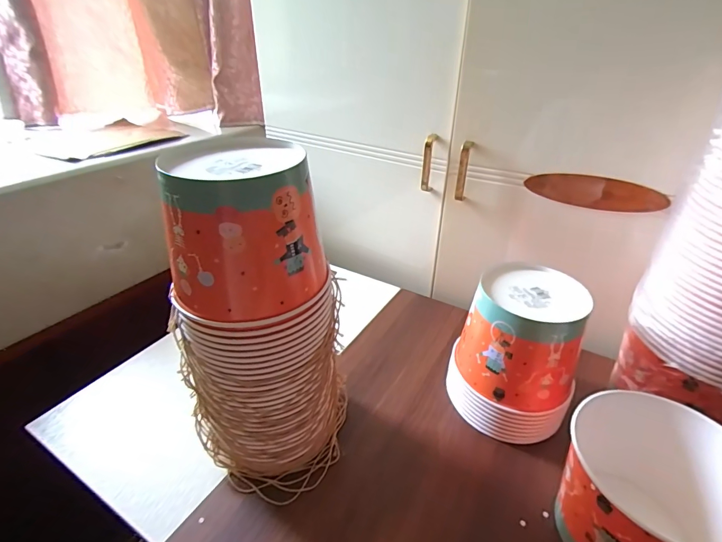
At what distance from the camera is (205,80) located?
3.910ft

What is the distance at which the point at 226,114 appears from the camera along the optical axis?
1.156 metres

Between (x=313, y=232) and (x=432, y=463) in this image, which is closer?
(x=313, y=232)

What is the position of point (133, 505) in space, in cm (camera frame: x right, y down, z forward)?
(-26.2, 27.0, 45.3)

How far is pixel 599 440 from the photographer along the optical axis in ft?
1.427

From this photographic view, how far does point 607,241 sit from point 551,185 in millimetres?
315

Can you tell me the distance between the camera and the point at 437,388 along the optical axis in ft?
1.986

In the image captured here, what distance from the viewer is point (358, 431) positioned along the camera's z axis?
53.5 cm

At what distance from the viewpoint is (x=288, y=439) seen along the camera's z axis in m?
0.463

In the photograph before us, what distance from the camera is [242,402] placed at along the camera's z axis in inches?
16.64

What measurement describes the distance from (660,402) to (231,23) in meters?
1.221

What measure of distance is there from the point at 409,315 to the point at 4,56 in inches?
62.36

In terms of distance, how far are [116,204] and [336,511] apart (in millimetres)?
761

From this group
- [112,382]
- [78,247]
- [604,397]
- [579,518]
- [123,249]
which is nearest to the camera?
[579,518]

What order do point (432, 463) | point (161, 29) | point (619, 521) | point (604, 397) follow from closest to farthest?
point (619, 521)
point (604, 397)
point (432, 463)
point (161, 29)

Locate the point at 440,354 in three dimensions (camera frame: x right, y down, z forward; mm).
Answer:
(135, 141, 664)

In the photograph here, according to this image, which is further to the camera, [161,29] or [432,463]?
[161,29]

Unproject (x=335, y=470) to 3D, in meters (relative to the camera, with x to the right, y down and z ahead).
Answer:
(-0.031, 0.247, 0.488)

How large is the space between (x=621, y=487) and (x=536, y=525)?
0.102 metres

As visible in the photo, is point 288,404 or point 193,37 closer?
point 288,404

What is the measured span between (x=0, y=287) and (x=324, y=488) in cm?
71.1

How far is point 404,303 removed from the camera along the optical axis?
0.791 m

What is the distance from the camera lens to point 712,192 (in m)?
0.409
